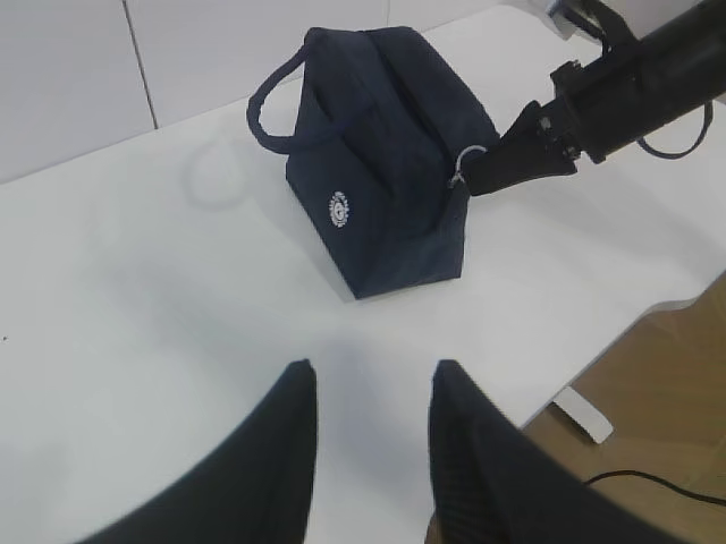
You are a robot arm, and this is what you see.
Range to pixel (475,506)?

Approx. 0.077 m

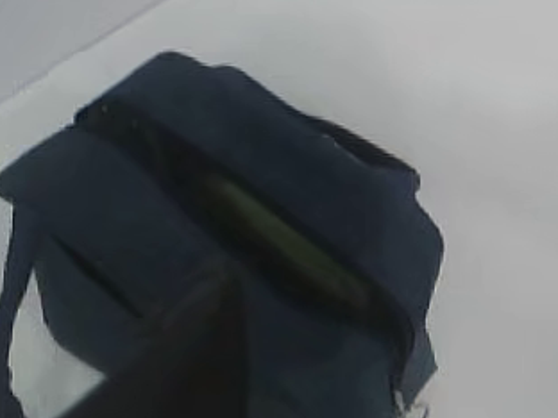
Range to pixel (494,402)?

Approx. 0.591 m

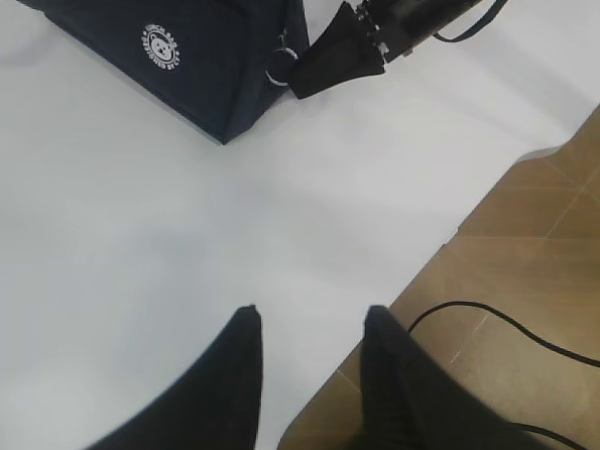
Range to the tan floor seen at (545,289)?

Approx. 1.219 m

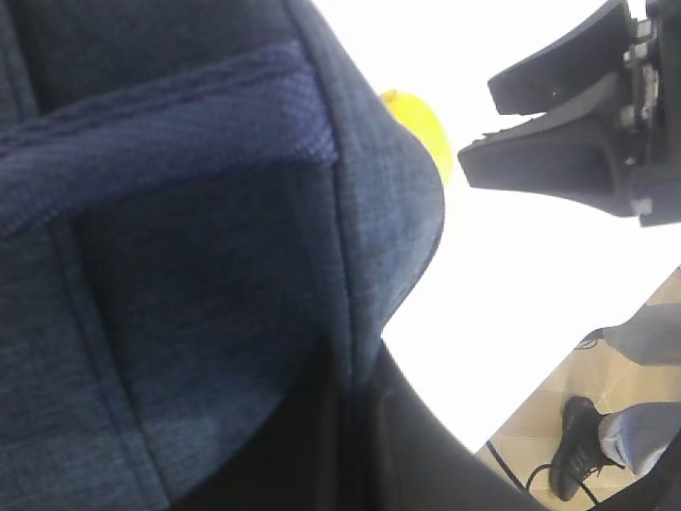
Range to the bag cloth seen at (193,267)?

Approx. 0.114 m

